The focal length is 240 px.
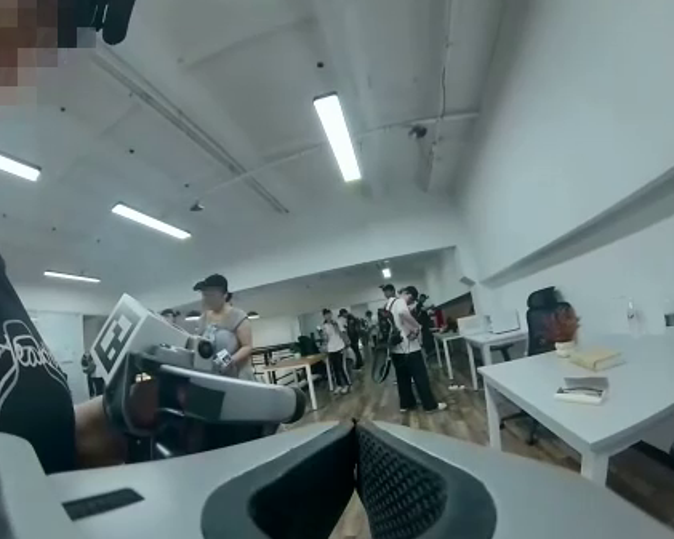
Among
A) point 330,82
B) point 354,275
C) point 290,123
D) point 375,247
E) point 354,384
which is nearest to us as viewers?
point 330,82

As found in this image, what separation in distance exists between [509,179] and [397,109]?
1392 millimetres

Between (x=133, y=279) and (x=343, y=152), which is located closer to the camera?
(x=343, y=152)

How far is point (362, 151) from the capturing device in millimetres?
2935

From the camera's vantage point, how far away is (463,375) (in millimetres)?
3424

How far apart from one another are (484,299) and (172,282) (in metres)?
5.717

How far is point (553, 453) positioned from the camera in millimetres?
957

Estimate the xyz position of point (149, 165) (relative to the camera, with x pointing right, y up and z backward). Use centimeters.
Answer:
(-246.3, 143.1, -273.6)

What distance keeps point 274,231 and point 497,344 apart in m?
3.747

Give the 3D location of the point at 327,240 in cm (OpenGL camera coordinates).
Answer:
(-15.8, 47.1, -396.1)

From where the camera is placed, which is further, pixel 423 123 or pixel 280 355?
pixel 280 355

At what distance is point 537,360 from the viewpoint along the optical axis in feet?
3.315

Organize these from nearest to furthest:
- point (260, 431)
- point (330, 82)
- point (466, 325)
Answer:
point (260, 431)
point (330, 82)
point (466, 325)

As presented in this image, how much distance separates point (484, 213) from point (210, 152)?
10.918ft

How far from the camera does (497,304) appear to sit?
2.931 metres

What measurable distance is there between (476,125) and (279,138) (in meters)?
2.221

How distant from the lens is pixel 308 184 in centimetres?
367.0

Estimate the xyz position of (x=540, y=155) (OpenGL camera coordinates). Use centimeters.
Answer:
(143.8, 88.2, -136.7)

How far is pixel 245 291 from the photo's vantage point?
14.373ft

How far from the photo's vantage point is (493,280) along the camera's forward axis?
2896 mm

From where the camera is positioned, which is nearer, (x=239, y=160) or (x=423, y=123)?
(x=423, y=123)

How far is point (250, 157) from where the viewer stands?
297.7 cm

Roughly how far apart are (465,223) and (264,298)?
4474mm
